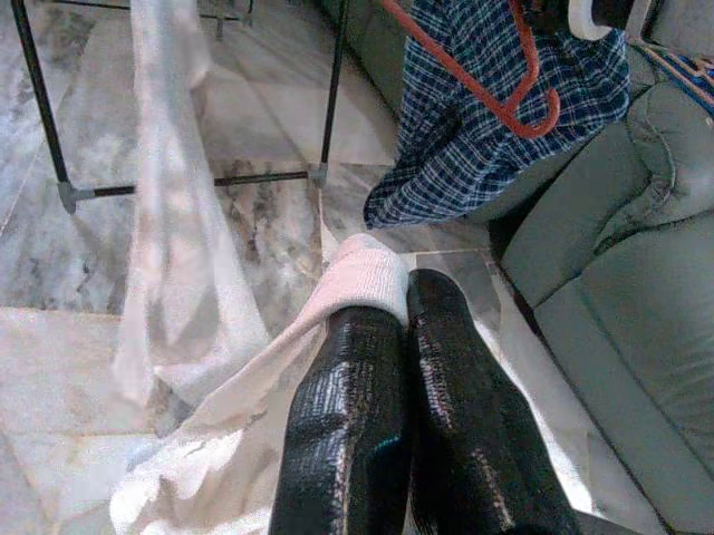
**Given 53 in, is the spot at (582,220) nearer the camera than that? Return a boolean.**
True

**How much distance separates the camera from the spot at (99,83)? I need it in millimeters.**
1045 mm

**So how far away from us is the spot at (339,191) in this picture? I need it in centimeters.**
116.9 cm

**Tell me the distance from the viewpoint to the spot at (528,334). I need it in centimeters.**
114.8 cm

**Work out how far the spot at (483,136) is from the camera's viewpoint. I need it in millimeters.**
501 mm

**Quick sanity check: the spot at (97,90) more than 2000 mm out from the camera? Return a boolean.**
False

